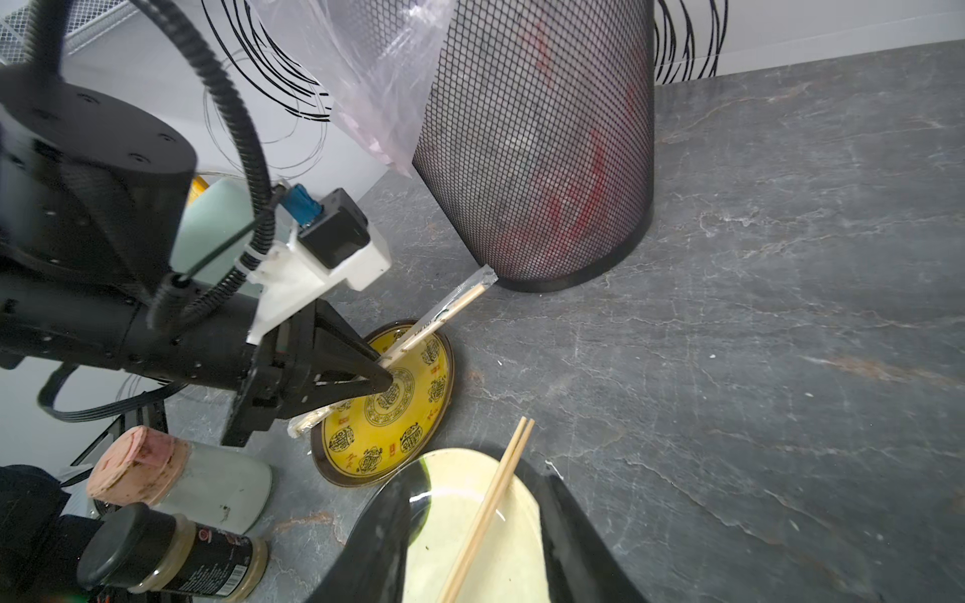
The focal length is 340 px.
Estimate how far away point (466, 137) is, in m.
0.208
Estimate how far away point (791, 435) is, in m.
0.178
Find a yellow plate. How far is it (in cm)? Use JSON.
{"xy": [380, 428], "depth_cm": 29.4}
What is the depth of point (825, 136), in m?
0.279
